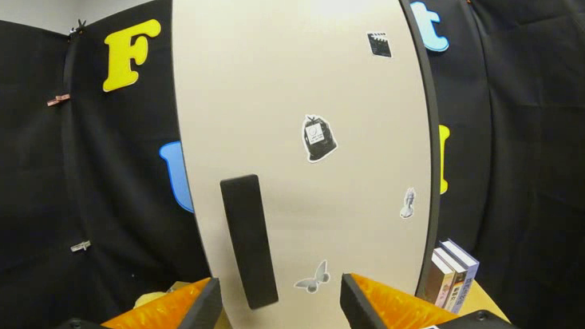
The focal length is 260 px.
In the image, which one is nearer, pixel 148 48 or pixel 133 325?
pixel 133 325

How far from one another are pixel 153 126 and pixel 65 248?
0.641 meters

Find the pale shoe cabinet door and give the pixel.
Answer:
(304, 112)

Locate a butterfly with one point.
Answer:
[314, 282]

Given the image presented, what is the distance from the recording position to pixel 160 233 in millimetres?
815

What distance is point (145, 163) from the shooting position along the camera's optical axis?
79.8 cm

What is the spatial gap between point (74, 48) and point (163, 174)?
794mm

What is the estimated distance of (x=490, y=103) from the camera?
80.1 centimetres

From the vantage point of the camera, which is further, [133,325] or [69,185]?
[69,185]

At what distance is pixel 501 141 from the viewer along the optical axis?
0.783 meters

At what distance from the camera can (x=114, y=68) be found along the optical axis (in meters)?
0.759

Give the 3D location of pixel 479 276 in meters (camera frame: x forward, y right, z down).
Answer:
(0.836, 0.842, 0.559)

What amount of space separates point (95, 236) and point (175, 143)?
0.550m

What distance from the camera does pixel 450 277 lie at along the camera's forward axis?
39.7cm

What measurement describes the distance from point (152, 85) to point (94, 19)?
23.70 inches

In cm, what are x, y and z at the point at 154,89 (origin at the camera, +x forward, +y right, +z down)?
(78.2, -47.3, -30.1)

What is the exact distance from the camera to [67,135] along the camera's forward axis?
726 mm

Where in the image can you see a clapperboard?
(379, 44)

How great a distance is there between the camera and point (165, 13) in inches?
29.75
